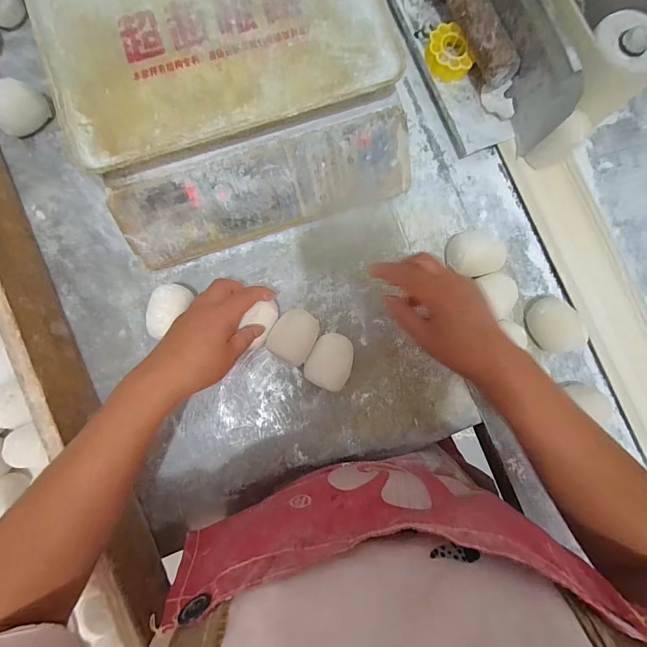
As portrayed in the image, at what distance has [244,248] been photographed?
1.388 ft

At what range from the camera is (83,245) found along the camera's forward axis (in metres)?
0.42

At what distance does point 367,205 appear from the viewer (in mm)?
419

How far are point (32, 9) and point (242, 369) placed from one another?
415 mm

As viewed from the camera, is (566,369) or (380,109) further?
(566,369)

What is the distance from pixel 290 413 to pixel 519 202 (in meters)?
0.39

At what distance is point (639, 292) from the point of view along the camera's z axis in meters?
0.42

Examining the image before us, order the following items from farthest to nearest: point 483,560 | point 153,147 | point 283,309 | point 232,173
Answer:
point 283,309
point 232,173
point 153,147
point 483,560

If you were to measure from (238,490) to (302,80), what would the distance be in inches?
17.66

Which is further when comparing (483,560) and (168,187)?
(168,187)

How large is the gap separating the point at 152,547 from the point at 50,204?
429mm

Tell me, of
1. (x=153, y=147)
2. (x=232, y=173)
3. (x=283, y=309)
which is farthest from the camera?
(x=283, y=309)

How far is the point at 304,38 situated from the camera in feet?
1.12

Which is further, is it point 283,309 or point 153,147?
point 283,309

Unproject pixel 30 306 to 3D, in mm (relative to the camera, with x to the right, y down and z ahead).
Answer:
(-313, -19, 366)

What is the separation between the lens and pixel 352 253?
16.56 inches

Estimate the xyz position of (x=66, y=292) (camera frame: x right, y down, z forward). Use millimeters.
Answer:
(-310, -37, 415)

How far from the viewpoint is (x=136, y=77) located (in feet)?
1.10

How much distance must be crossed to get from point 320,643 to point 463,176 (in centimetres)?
47.6

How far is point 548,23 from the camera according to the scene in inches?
13.45

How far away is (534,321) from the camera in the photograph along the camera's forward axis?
40.9cm

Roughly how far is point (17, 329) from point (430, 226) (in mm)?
464

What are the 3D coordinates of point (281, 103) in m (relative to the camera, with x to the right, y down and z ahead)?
(-0.041, -0.215, 0.335)
